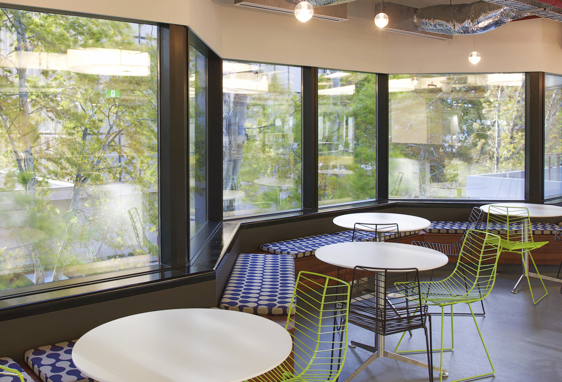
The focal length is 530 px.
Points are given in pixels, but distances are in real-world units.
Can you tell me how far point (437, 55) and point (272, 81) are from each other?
8.83 ft

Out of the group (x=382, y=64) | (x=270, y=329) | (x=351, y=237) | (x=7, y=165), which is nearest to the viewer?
(x=270, y=329)

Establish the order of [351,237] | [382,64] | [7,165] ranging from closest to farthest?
[7,165] < [351,237] < [382,64]

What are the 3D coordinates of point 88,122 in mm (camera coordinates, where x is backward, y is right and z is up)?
(-3720, -1414, 496)

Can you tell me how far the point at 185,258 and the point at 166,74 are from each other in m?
1.44

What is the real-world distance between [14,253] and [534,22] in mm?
7432

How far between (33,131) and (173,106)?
1.05 m

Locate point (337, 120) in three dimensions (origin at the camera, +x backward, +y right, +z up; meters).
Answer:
(-7.07, 0.75, 0.94)

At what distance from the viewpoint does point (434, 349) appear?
14.7 ft

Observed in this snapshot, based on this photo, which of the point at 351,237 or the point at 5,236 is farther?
the point at 351,237

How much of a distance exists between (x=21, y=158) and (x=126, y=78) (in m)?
1.01

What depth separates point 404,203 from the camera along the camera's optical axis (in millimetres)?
7578

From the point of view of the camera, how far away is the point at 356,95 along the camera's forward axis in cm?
730

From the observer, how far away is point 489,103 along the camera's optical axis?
25.9ft

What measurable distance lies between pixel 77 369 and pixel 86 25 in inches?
91.3

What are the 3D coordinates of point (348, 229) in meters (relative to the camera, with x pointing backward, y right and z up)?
(-6.79, 0.84, -0.48)

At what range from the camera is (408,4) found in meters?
7.45

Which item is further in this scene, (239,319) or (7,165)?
(7,165)

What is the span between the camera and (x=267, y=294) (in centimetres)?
418

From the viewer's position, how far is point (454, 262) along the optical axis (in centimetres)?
720

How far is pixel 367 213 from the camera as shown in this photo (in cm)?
615

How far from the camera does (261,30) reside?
19.4 feet

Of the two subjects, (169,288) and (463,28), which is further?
(463,28)
